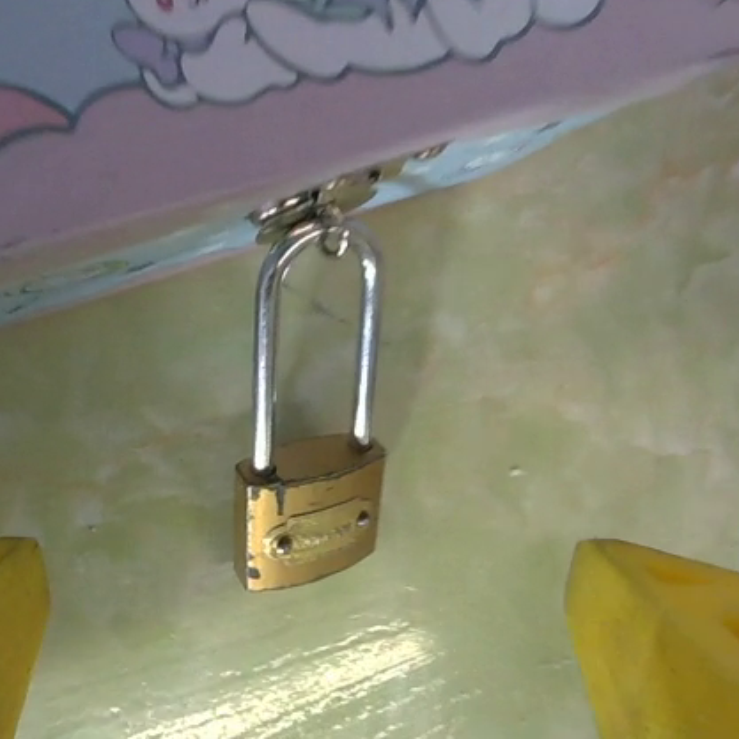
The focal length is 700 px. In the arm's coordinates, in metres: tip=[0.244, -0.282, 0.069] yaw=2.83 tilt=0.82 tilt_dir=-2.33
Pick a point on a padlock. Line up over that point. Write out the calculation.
Padlock: pixel (307, 498)
Going straight down, the gripper lands at: (199, 505)
Offset right in the picture ≈ 0.014 m
Offset up in the picture ≈ 0.002 m
Picture right, in the arm's axes = (cos(yaw), sin(yaw)) = (cos(2.83), sin(2.83)) = (-0.952, 0.307)
Picture up, in the arm's axes = (-sin(yaw), cos(yaw)) = (-0.307, -0.952)
Move = offset right × picture right + offset up × picture up = 0.014 × (-0.952, 0.307) + 0.002 × (-0.307, -0.952) = (-0.014, 0.002) m
Goal = tip + move = (0.244, -0.282) + (-0.014, 0.002) = (0.230, -0.280) m
Distance to move = √((-0.014)² + 0.002²) = 0.014 m
Lined up before moving (within 0.02 m)? 0.014 < 0.02, so yes
